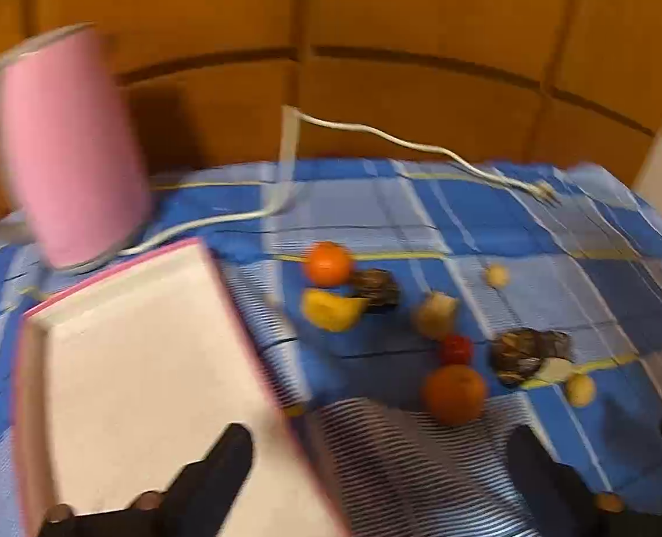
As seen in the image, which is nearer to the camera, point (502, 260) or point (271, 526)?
point (271, 526)

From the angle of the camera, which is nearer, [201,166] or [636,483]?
[636,483]

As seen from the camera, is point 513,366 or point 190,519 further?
point 513,366

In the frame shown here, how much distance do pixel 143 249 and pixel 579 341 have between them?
1.430ft

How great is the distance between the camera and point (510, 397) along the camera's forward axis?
9.04 inches

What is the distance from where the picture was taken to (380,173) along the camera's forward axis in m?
0.460

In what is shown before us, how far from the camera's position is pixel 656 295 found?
0.336 meters

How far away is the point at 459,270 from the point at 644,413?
233 millimetres

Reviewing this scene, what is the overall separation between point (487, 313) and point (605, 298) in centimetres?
17.6

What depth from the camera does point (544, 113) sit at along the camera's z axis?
0.491 meters

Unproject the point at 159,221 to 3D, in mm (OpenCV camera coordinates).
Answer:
(-191, -58, 366)

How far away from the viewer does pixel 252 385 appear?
0.740 feet

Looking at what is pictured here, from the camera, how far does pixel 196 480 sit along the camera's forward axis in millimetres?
70

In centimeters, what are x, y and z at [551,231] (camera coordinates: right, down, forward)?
(28.5, -5.9, 40.6)

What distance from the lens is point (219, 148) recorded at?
471 millimetres

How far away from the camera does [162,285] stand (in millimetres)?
293

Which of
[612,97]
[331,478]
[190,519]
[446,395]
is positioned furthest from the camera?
[612,97]

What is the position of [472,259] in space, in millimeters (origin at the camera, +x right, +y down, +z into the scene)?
(144, -12, 349)

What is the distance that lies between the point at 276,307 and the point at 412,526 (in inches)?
7.23

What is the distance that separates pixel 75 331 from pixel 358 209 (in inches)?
12.47

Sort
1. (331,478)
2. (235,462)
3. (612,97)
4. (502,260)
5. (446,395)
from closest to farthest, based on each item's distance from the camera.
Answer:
(235,462)
(331,478)
(446,395)
(502,260)
(612,97)

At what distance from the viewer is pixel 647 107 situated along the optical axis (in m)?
0.471

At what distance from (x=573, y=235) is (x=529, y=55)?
0.961 ft
